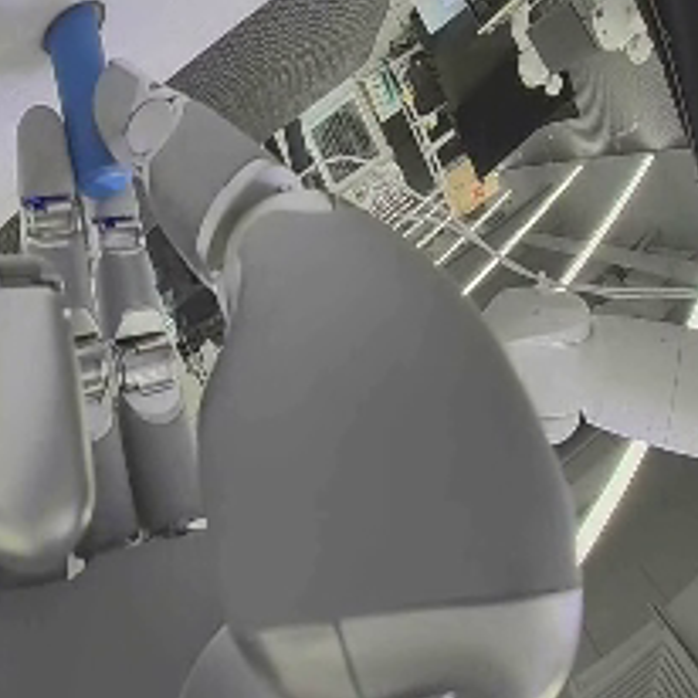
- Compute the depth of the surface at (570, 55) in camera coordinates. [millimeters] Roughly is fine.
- approximately 2094 mm
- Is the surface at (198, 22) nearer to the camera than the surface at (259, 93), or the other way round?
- the surface at (198, 22)
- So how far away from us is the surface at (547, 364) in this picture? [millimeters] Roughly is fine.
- approximately 416 mm
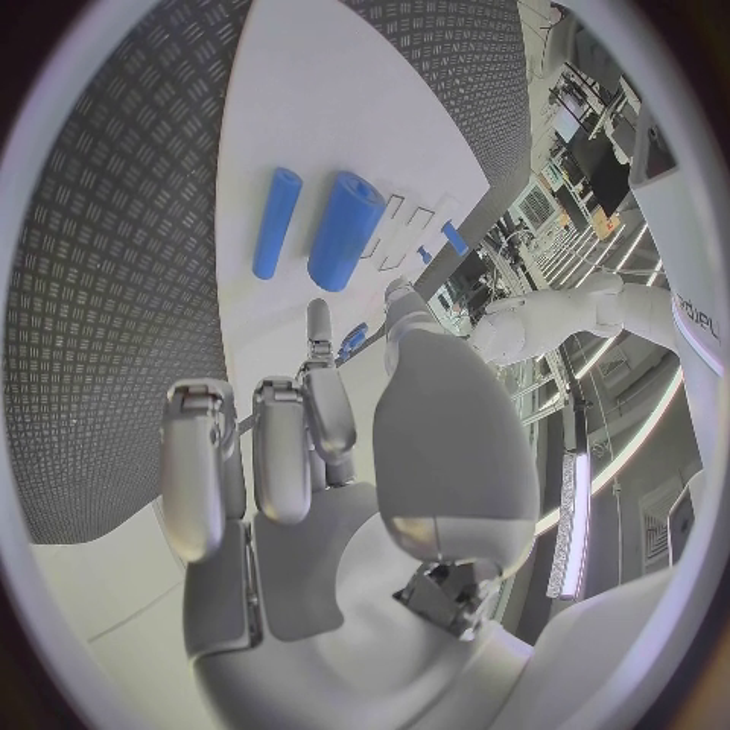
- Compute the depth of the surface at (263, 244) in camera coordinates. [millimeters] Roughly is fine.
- approximately 96 mm
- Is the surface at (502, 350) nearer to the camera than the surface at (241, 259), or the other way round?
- the surface at (241, 259)
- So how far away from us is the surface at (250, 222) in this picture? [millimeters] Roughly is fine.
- approximately 95 mm
